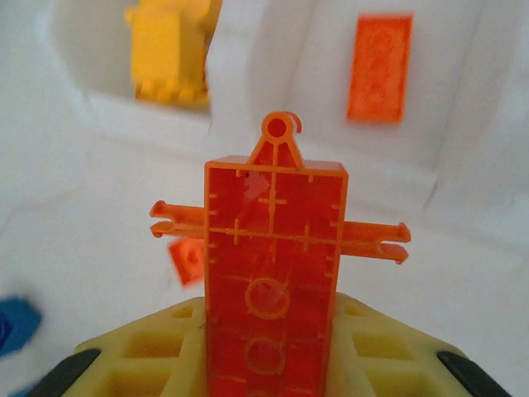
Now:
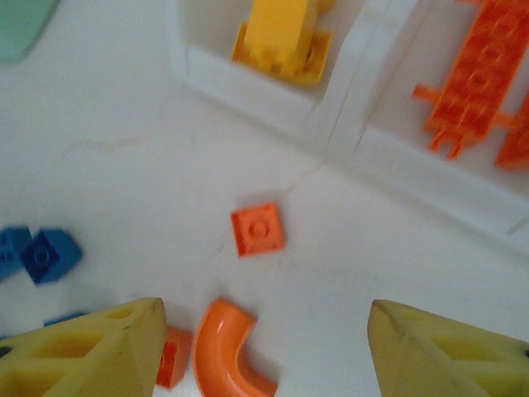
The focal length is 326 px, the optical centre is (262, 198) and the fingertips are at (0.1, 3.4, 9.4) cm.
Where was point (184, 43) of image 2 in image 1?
[82, 90]
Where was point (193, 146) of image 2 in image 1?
[123, 187]
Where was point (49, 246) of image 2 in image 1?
[4, 318]
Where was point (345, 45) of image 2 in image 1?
[209, 63]
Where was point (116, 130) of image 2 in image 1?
[51, 187]
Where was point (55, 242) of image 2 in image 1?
[9, 312]
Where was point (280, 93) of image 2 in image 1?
[178, 120]
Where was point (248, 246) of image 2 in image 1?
[191, 273]
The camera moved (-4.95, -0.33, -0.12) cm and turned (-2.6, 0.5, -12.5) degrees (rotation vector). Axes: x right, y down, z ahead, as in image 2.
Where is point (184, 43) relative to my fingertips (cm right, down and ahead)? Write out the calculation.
In image 1: (82, 90)
Lens distortion: small
With the camera's turn undone = (82, 90) rotated by (2.6, -0.5, 12.5) degrees = (105, 35)
Disparity in x = 105 - 184 = -79 px
Pixels from centre = 105 - 262 = -157 px
Depth = (focal length × move right - pixels from centre × move ahead) / disparity = (326 × (-4.95) - (-157) × (-0.12)) / (-79) = (-1613.7 - 18.84) / (-79) = -1632.54 / (-79) = 20.7 cm
Right of the camera = (x - centre x) × depth / focal length = (184 - 262) × 20.7 / 326 = -5.0 cm
Down from the camera = (y - centre y) × depth / focal length = (43 - 198) × 20.7 / 326 = -9.8 cm
From the fingertips = (right, down, depth) - fingertips = (-5.0, -9.8, 20.7) - (0.1, 3.4, 9.4) = (-5.1, -13.2, 11.3) cm
If I closed now, would that point be between the fingertips? no
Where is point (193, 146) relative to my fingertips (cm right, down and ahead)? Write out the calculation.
In image 1: (123, 187)
Lens distortion: small
With the camera's turn undone = (123, 187) rotated by (2.6, -0.5, 12.5) degrees = (126, 142)
Disparity in x = 126 - 193 = -67 px
Pixels from centre = 126 - 262 = -136 px
Depth = (focal length × move right - pixels from centre × move ahead) / disparity = (326 × (-4.95) - (-136) × (-0.12)) / (-67) = (-1613.7 - 16.32) / (-67) = -1630.02 / (-67) = 24.3 cm
Right of the camera = (x - centre x) × depth / focal length = (193 - 262) × 24.3 / 326 = -5.1 cm
Down from the camera = (y - centre y) × depth / focal length = (146 - 198) × 24.3 / 326 = -3.9 cm
From the fingertips = (right, down, depth) - fingertips = (-5.1, -3.9, 24.3) - (0.1, 3.4, 9.4) = (-5.2, -7.3, 14.9) cm
If I closed now, would that point be between the fingertips? no
